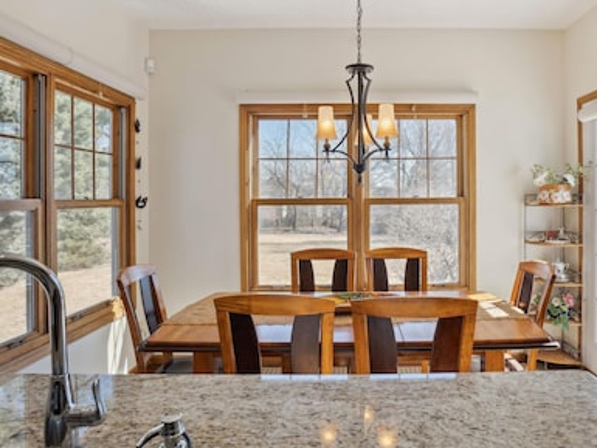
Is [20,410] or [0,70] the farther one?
[0,70]

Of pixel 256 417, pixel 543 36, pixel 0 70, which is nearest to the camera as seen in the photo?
pixel 256 417

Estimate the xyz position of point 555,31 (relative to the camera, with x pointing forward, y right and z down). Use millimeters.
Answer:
(3447, 1982, -1480)

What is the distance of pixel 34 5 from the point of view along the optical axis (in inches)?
101

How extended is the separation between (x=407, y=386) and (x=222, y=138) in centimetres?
296

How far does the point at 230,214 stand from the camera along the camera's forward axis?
381 centimetres

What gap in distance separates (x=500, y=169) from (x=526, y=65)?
83 cm

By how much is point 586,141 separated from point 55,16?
343 centimetres

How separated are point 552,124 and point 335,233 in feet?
6.15

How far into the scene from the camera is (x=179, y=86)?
150 inches

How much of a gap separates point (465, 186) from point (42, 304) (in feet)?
9.37

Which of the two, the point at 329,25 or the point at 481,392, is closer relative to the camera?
the point at 481,392

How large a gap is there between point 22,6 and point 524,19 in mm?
3085

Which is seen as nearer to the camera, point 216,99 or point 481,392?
point 481,392

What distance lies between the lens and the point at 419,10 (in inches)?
125

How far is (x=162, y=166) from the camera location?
3.86 m

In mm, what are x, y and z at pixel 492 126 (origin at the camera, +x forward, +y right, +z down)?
(3531, 1488, -748)

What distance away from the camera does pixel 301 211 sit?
382cm

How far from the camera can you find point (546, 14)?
316 cm

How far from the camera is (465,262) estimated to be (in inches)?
144

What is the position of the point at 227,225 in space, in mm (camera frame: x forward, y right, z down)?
(3821, -525, 4)

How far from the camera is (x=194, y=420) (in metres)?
1.00

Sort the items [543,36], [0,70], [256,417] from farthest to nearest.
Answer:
[543,36], [0,70], [256,417]
